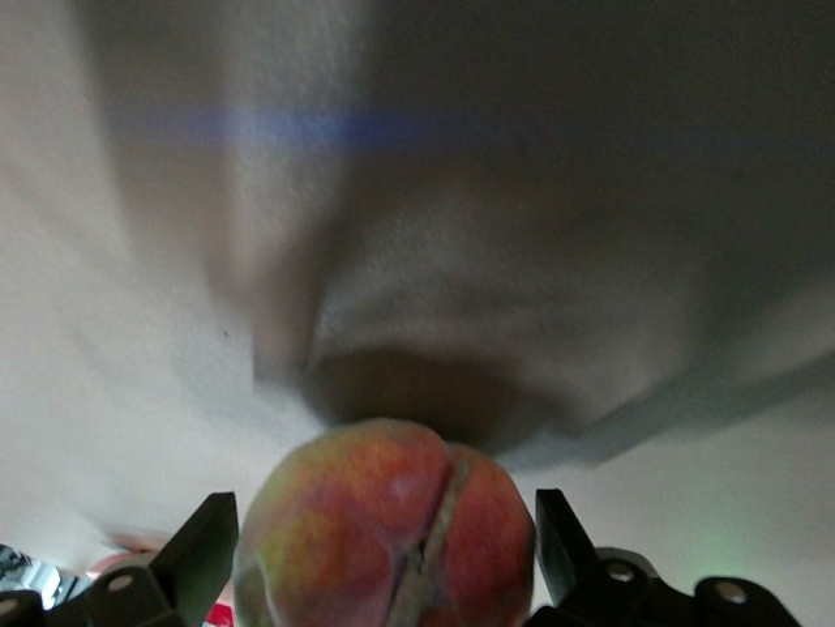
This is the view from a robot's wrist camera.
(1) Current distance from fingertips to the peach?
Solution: 4.5 cm
